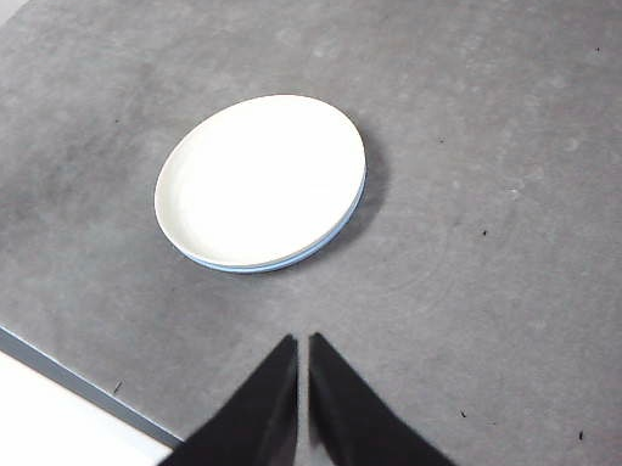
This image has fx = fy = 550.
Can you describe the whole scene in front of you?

A shallow white plate with a light blue outer side rests on a mottled grey surface with a few small dark specks. The dark tips of my gripper are at the bottom of the view, and a bright white area lies beyond the surface's edge at the lower left.

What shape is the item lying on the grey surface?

Round and shallow

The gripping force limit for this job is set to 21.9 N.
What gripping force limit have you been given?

21.9 N

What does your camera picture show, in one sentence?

It shows a single white plate with a blue underside on a grey tabletop, with two dark gripper fingers at the bottom of the view.

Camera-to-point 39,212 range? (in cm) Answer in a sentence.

The z-distance from the camera to point 39,212 is 58.2 centimeters.

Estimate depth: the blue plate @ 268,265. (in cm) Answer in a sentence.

The scene depth at the blue plate @ 268,265 is 46.2 centimeters.

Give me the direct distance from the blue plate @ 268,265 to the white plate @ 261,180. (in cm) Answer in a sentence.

Measured in 3D, the distance from the blue plate @ 268,265 to the white plate @ 261,180 is 10.3 centimeters.

